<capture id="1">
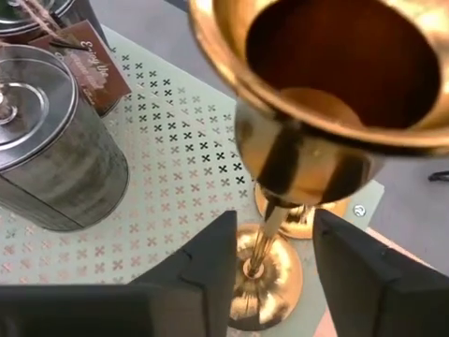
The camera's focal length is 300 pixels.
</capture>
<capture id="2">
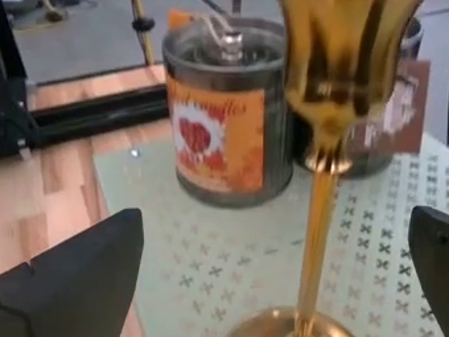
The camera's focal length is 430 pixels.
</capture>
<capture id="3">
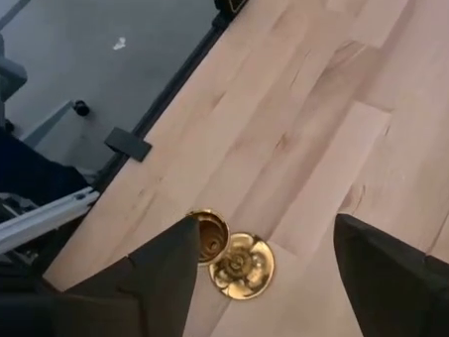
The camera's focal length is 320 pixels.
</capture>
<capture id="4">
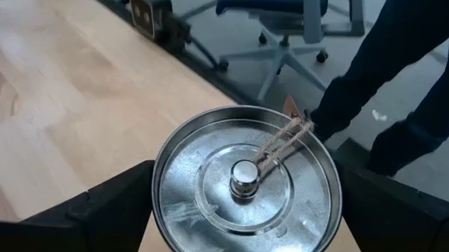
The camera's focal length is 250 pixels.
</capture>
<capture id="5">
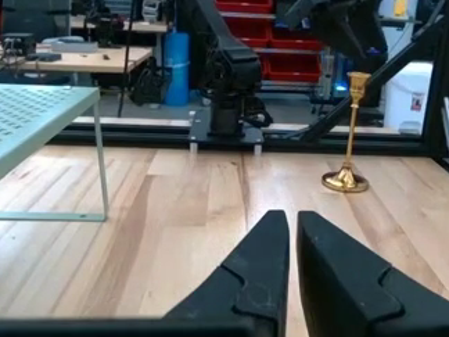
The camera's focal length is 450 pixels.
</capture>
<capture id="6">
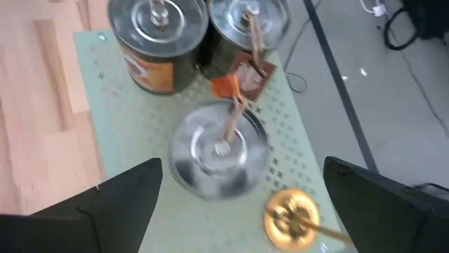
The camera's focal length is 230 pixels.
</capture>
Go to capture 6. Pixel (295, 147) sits 27.7cm from the camera.
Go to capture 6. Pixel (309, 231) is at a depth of 24.7cm.
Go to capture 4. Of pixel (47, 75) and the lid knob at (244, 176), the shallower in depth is the lid knob at (244, 176).
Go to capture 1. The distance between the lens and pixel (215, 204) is 22.3cm.
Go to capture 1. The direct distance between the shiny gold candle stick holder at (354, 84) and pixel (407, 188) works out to 136.7cm.
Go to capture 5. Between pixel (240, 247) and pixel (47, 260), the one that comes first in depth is pixel (240, 247).
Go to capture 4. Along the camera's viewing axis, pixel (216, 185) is 10.3cm out.
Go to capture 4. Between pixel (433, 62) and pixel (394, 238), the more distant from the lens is pixel (433, 62).
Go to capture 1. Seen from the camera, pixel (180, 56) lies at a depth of 157.6cm.
